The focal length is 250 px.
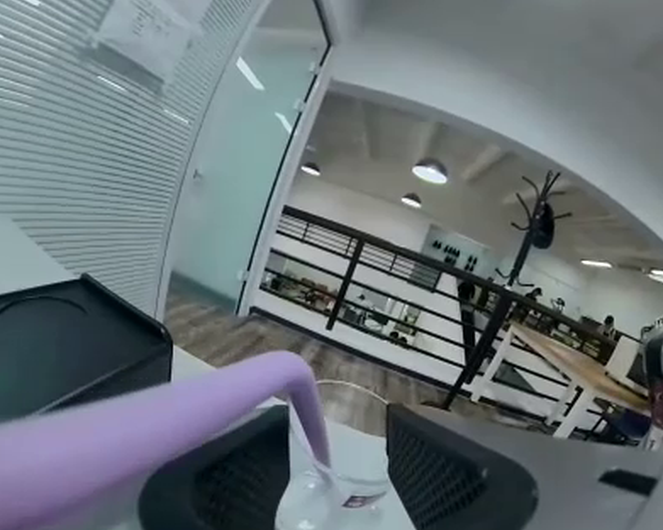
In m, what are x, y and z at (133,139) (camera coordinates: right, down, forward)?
(-0.668, -0.434, 0.704)

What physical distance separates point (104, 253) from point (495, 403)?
288.0 centimetres

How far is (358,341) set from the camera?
7.282 feet

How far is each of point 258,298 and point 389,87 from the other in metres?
2.19

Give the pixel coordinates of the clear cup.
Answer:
(309, 502)

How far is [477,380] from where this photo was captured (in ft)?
6.65

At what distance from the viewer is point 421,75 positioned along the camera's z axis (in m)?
1.81

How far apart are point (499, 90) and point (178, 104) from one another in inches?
91.06

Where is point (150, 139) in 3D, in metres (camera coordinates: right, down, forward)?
(-0.650, -0.460, 0.771)

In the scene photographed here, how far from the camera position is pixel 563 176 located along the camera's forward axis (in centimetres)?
174.3

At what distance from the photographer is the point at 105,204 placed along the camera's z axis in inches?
27.42

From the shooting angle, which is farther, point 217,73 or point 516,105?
point 516,105

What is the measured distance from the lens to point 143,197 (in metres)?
0.84

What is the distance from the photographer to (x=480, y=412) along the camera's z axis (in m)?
1.74

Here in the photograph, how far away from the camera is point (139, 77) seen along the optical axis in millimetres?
614

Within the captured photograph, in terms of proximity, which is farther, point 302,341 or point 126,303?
point 302,341

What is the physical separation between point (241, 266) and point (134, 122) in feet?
4.64

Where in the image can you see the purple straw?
(116, 446)

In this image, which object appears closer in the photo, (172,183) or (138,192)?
(138,192)
